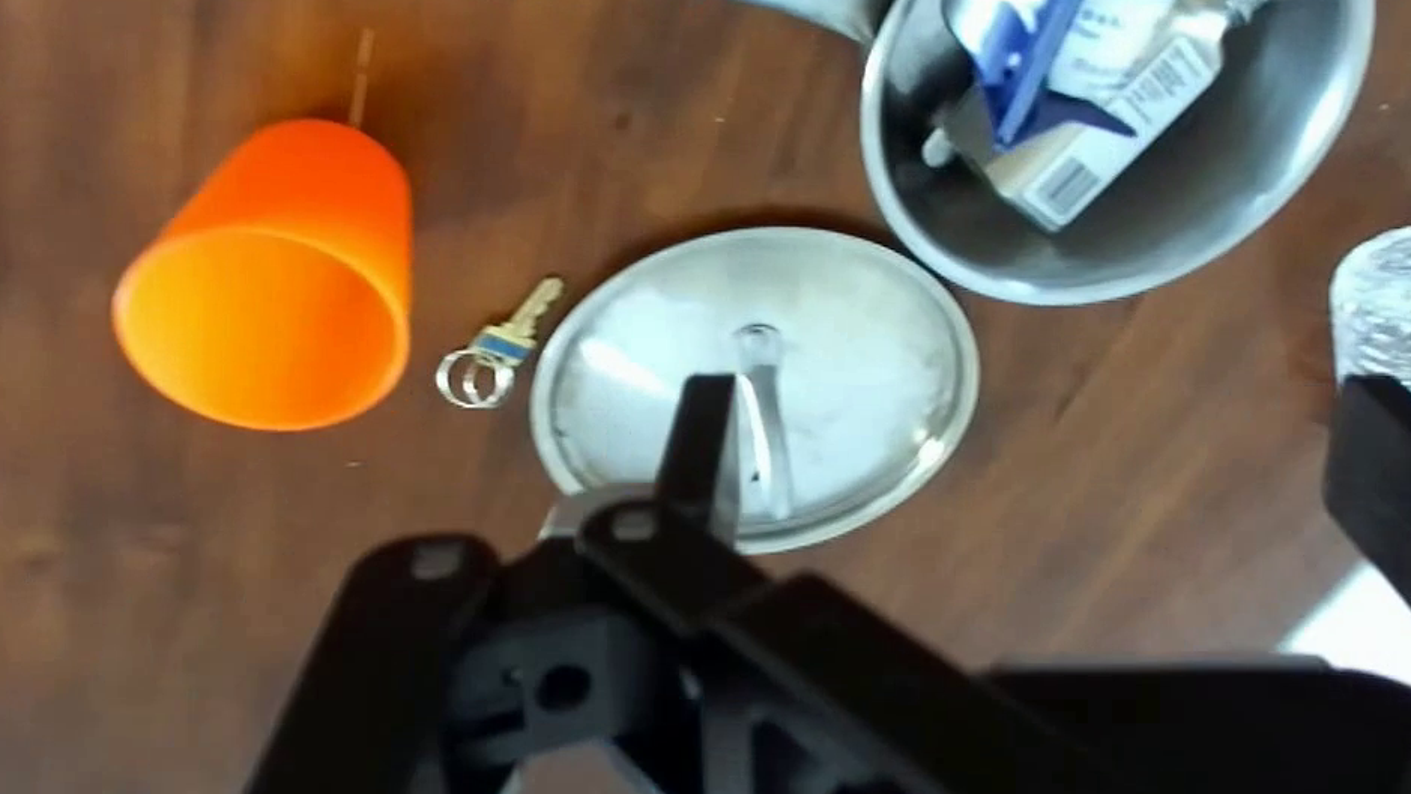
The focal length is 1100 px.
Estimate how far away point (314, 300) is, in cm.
37.7
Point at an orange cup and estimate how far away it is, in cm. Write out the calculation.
Location: (265, 287)
Opposite edges: (189, 408), (401, 168)
Size in the image = sqrt((401 - 189)^2 + (408 - 168)^2) = 320 px
Actual size ≈ 9.8 cm
Depth = focal length * actual size / size in the image = 1100 * 9.8 / 320 = 33.7 cm
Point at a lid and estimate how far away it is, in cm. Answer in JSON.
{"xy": [800, 310], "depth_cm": 44.8}
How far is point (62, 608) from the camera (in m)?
0.490
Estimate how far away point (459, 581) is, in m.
0.104
